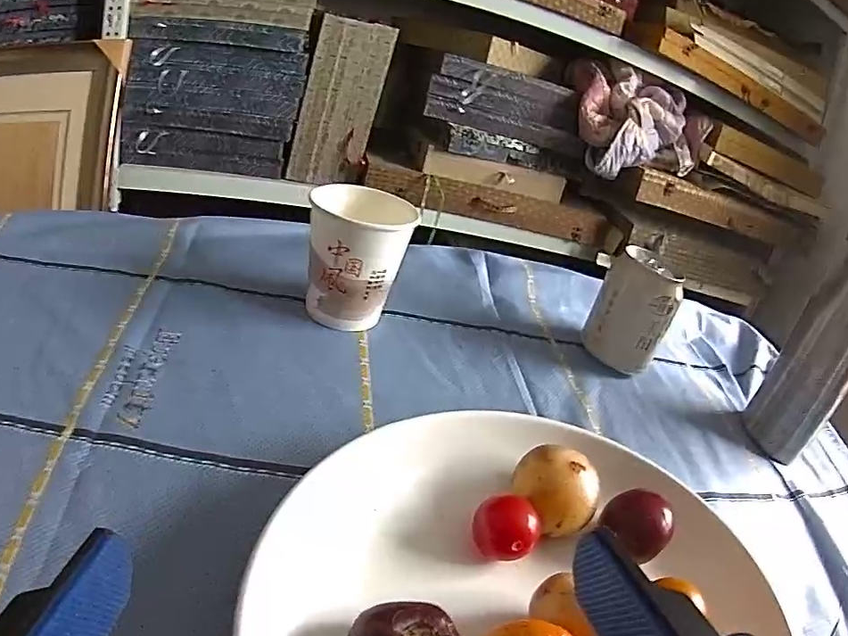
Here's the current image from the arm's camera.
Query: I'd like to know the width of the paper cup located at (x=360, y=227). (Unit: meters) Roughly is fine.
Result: About 0.06 m.
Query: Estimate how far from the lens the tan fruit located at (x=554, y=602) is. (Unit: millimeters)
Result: Maybe 184 mm.
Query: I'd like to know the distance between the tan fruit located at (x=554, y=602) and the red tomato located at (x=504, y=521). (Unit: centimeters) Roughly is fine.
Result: 5 cm
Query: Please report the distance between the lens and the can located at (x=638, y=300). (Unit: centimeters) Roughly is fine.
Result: I'd say 37 cm.
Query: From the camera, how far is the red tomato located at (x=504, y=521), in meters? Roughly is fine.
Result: Close to 0.22 m.
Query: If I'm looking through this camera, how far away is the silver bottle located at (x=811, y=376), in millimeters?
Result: I'd say 323 mm.
